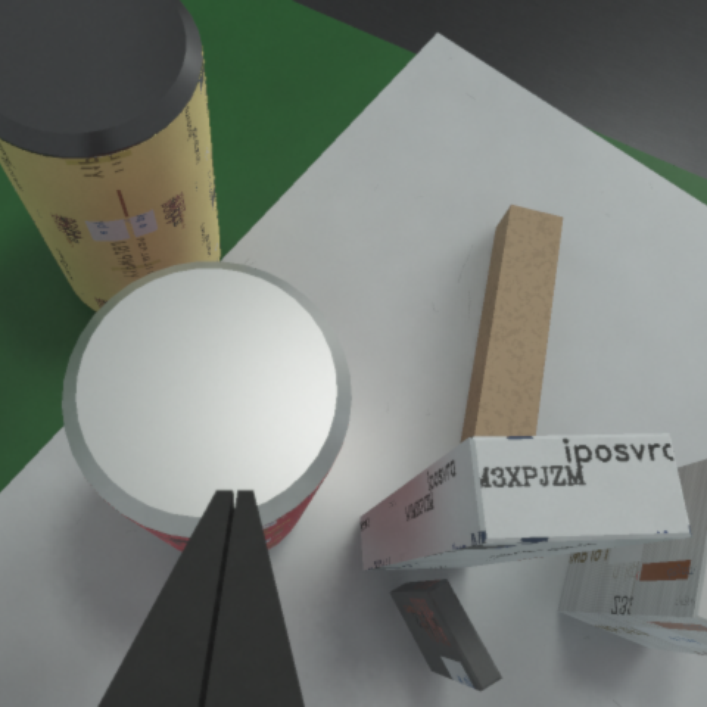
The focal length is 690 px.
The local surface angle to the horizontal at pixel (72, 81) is 0°.
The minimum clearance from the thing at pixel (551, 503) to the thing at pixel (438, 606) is 5 mm.
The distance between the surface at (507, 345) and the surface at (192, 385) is 161 mm.
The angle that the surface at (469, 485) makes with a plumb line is 1°.
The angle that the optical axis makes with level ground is 69°.
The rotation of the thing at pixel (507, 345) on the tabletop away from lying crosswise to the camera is 78°.
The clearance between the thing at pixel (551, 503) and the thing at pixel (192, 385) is 21 mm.
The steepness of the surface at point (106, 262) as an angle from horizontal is 90°.
